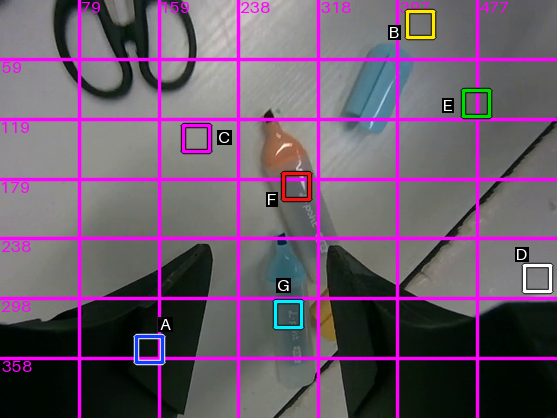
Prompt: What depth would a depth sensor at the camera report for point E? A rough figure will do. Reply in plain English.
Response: From the lens, point E is about 203 mm away.

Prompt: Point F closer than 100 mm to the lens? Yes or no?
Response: no

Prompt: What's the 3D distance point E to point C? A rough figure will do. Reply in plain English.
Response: Taking depth into account, point E and point C are 166 mm apart.

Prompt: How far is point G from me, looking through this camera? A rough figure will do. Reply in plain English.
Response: Point G is at a depth of 202 mm.

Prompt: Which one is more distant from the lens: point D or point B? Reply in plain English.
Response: Of point D and point B, the more remote from the camera is point D.

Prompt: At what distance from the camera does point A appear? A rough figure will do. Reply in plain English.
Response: In camera coordinates, point A has a depth of 82 mm.

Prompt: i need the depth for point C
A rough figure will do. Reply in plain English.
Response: The camera sees point C at a depth of 172 mm.

